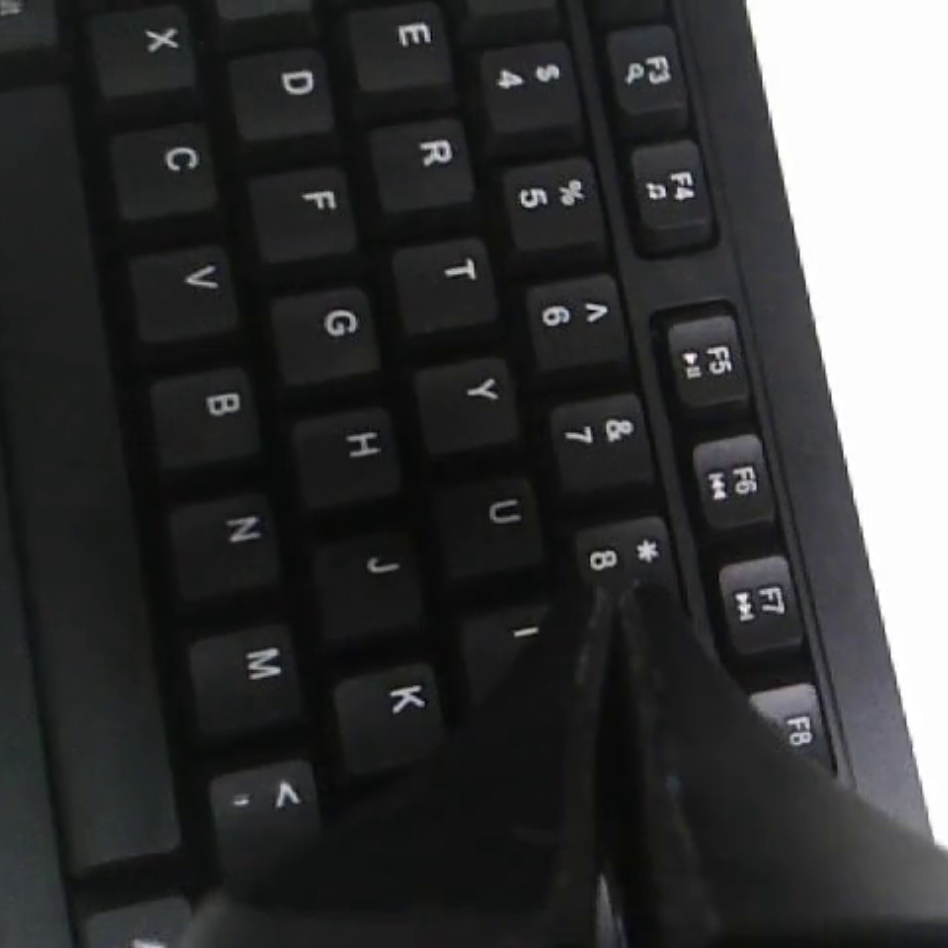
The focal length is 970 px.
sideways alignment to the keyboard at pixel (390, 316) - Left by 3.3cm.
the keyboard forward offset from the fingertips along the gripper's pointing direction - 4.5cm.
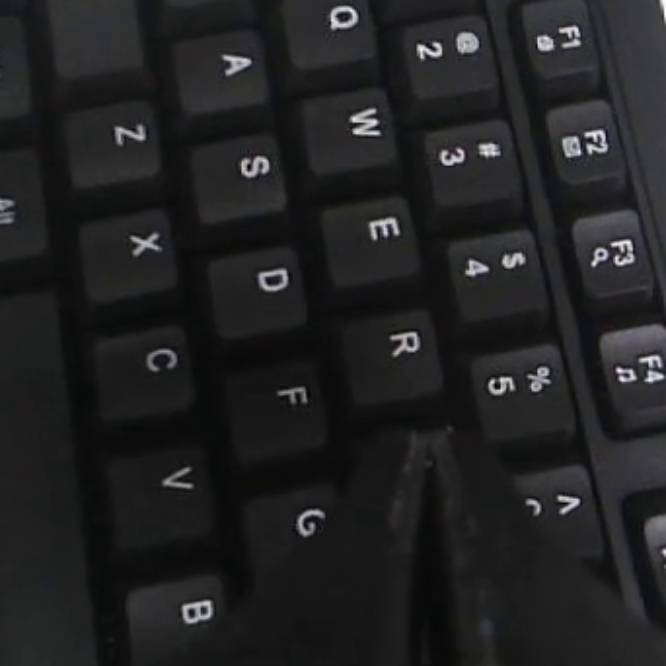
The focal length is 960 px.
sideways alignment to the keyboard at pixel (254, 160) - Left by 2.7cm.
the keyboard forward offset from the fingertips along the gripper's pointing direction - 5.2cm.
